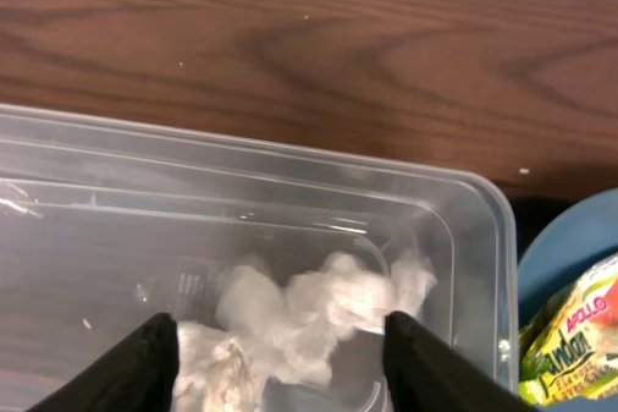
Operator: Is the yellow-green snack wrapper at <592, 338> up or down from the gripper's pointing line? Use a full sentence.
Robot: In the gripper's own frame, the vertical direction toward the yellow-green snack wrapper at <592, 338> is down.
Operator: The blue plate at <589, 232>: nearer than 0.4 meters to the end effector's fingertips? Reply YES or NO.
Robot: YES
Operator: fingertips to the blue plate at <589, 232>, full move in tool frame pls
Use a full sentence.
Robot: The hand-frame displacement from the fingertips to the blue plate at <589, 232> is 180 millimeters to the right, 48 millimeters down and 122 millimeters forward.
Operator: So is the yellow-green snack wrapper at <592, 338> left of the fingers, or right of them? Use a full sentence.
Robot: From the hand's current position, the yellow-green snack wrapper at <592, 338> is to the right.
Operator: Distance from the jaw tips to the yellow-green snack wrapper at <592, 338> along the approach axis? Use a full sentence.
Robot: Counting only the direction the gripper points, the yellow-green snack wrapper at <592, 338> is ahead of the jaw tips by 88 millimeters.
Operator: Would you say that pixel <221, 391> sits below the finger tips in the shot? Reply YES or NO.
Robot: YES.
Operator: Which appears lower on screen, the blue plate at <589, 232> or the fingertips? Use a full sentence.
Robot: In the 2D image, the fingertips appear lower than the blue plate at <589, 232>.
